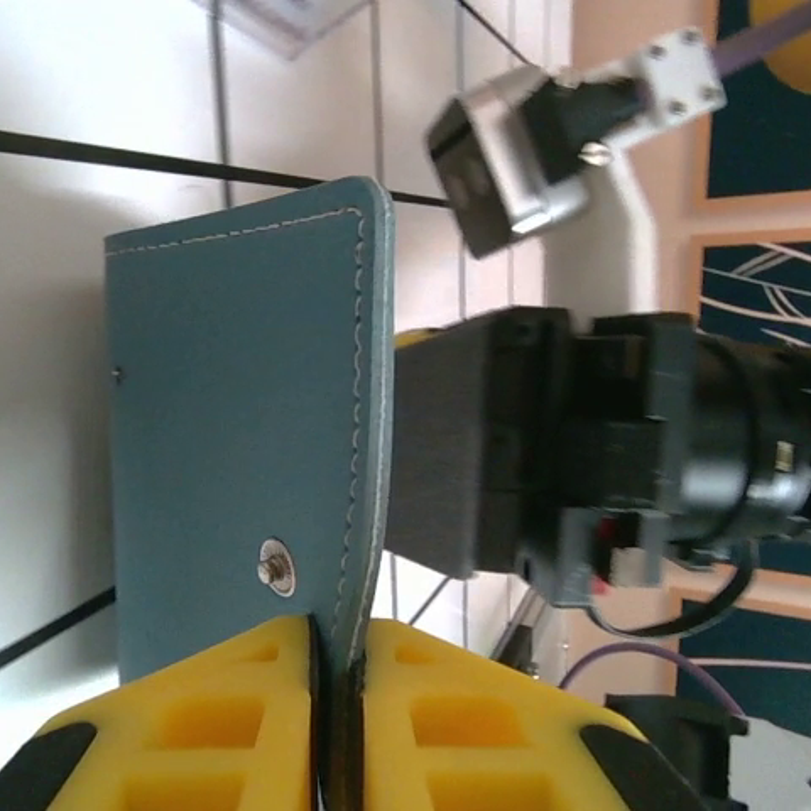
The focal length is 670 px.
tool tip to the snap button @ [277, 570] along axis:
0.9 cm.
